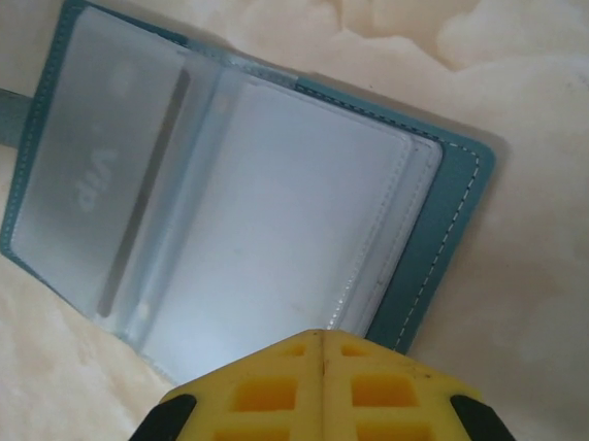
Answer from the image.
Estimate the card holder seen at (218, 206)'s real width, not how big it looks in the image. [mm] 99
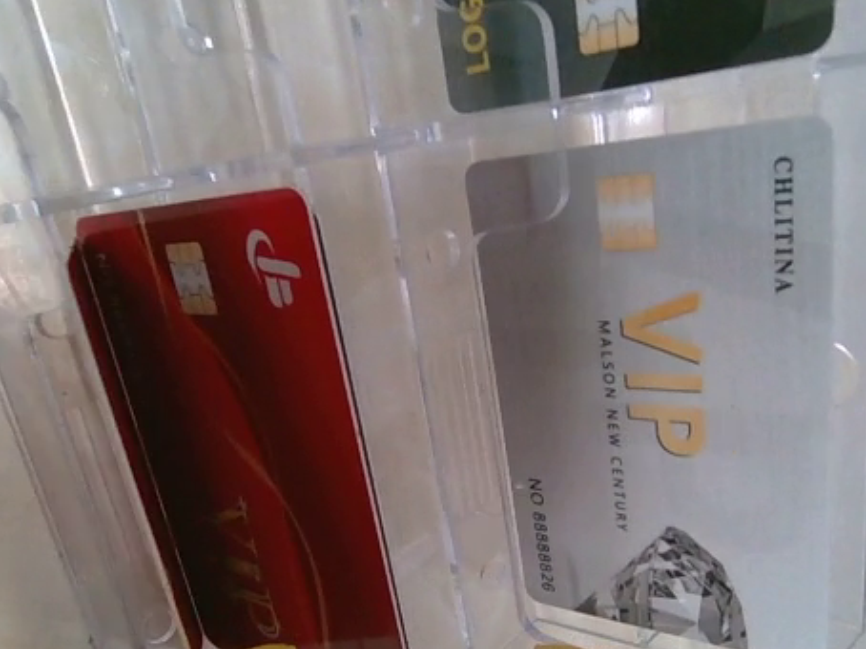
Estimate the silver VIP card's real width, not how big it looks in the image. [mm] 53
